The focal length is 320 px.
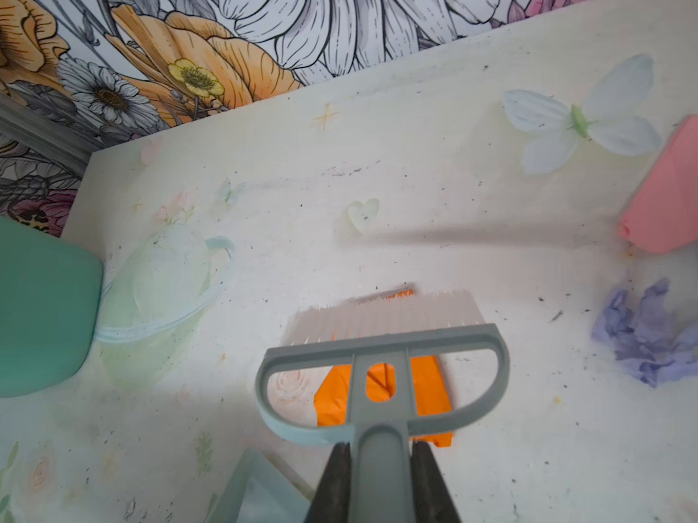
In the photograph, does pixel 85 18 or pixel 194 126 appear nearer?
pixel 85 18

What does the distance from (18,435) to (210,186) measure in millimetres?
418

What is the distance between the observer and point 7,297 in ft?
1.29

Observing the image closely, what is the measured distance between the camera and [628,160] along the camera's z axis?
20.7 cm

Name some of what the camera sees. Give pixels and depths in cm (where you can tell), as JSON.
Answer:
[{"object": "green bin", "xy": [11, 299], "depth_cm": 39.5}, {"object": "orange scrap", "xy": [428, 397]}, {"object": "dustpan", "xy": [256, 510], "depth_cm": 26.3}, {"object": "grey brush", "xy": [381, 342]}]

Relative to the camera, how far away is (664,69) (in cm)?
21.5

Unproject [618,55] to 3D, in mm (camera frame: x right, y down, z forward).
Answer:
(210, -150, 234)

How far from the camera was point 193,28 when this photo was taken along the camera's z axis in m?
0.39

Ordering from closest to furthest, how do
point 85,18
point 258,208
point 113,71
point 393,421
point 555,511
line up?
point 393,421 → point 555,511 → point 258,208 → point 85,18 → point 113,71

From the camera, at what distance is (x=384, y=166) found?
312 mm

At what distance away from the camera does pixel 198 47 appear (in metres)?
0.41

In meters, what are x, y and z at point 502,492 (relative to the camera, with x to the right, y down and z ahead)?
(0.098, 0.136, 0.184)

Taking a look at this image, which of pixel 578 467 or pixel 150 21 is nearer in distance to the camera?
pixel 578 467

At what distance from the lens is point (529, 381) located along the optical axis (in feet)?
0.64

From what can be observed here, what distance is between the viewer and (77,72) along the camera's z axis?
495mm

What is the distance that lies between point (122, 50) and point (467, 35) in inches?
16.43

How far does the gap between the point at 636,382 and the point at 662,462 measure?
4.0 cm

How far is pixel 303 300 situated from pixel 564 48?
1.000ft
